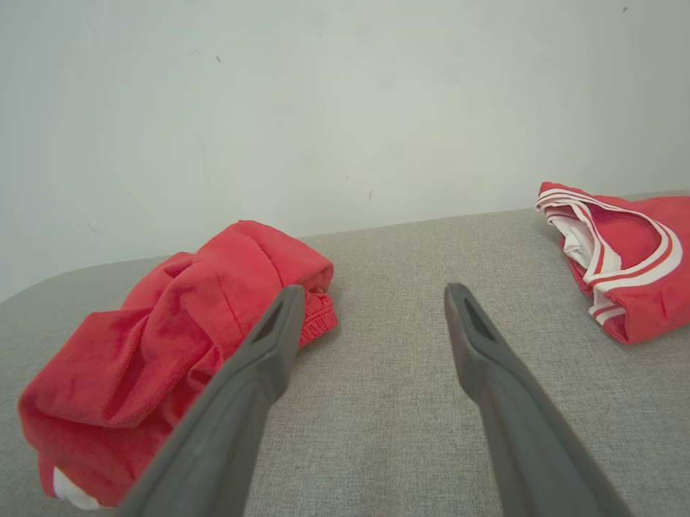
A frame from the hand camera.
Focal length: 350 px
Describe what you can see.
Two crumpled pieces of red fabric lie on a grey surface in front of a pale wall, with my two grey gripper fingers in the foreground.
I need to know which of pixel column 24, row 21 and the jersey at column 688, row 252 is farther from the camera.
Pixel column 24, row 21.
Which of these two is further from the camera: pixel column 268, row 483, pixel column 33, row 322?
Pixel column 33, row 322.
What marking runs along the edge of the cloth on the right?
It has white stripes along its edge.
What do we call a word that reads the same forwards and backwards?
It is called a palindrome.
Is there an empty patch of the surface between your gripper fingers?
Yes, there is.
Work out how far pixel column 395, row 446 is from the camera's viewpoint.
179 millimeters.
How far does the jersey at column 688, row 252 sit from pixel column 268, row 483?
301 millimeters.
